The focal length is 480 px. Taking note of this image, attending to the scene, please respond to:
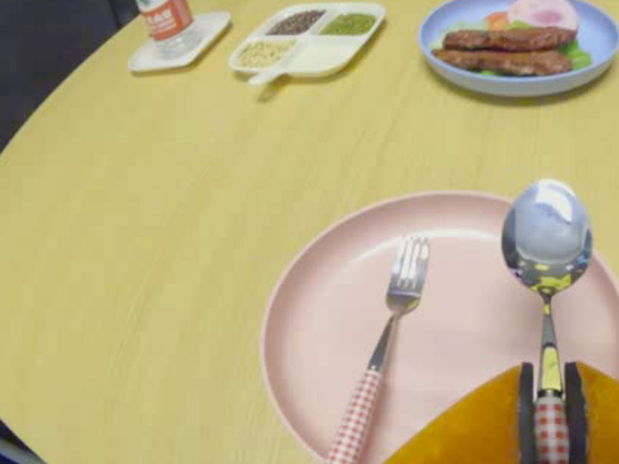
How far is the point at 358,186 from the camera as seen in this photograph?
1.173ft

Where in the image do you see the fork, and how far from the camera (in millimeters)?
(380, 354), 250 millimeters

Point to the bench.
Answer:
[126, 184]

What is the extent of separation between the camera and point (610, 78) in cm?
35.4

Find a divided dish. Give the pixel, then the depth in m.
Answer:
(308, 39), 0.489 m

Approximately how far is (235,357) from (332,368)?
7.0 centimetres

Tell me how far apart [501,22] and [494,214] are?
292 millimetres

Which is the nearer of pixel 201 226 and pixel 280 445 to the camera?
pixel 280 445

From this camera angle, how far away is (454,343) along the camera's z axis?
0.825 feet

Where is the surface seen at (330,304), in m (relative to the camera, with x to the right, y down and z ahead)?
(0.011, 0.049, 0.289)

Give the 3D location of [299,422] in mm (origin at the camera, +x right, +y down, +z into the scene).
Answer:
(-18, 112, 235)

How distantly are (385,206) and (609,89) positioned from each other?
0.257 meters

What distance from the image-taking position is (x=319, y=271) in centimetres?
29.4

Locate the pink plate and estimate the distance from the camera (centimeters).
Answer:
[317, 317], 28.5 centimeters

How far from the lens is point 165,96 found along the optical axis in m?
0.537

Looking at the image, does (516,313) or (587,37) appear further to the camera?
(587,37)

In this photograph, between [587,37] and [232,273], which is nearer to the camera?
[232,273]

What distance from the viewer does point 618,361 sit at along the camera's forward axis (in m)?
0.199

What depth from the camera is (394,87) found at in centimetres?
42.5

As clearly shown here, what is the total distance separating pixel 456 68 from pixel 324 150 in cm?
14.5

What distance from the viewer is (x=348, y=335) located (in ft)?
0.898

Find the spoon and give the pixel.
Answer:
[547,273]
